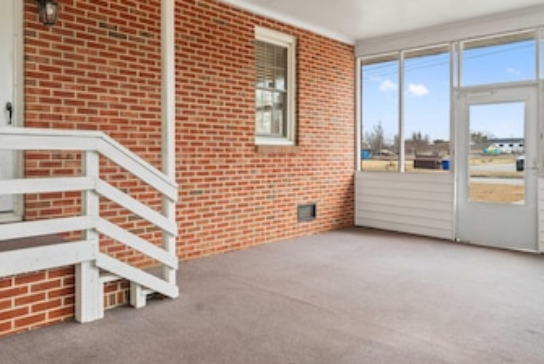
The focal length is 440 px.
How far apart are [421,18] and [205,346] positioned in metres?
4.93

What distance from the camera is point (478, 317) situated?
3.25m

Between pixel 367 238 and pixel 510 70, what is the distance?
8.86 feet

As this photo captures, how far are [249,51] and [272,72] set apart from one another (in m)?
0.62

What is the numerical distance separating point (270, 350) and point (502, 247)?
416 centimetres

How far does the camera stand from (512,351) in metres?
2.74

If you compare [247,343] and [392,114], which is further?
[392,114]

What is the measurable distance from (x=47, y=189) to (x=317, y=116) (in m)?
4.20

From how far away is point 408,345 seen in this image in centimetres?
274

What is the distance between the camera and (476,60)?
5898mm

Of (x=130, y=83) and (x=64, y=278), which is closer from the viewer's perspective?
(x=64, y=278)

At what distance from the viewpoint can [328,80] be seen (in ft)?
21.0

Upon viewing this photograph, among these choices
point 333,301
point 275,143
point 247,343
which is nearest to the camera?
point 247,343

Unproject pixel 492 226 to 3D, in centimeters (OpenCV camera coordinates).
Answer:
(268, 53, 578)

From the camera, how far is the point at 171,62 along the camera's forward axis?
11.4 ft

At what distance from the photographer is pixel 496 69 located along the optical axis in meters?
5.75

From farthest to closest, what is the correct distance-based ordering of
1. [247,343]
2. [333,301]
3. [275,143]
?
[275,143] → [333,301] → [247,343]

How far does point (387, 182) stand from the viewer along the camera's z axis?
21.8 ft

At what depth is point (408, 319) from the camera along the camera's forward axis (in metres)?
3.16

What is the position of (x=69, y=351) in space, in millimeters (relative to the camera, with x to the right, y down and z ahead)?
(-1154, 953, 2434)

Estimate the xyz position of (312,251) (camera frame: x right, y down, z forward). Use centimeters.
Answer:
(43, 77, 513)

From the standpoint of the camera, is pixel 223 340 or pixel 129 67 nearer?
pixel 223 340

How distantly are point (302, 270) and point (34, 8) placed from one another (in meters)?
3.24
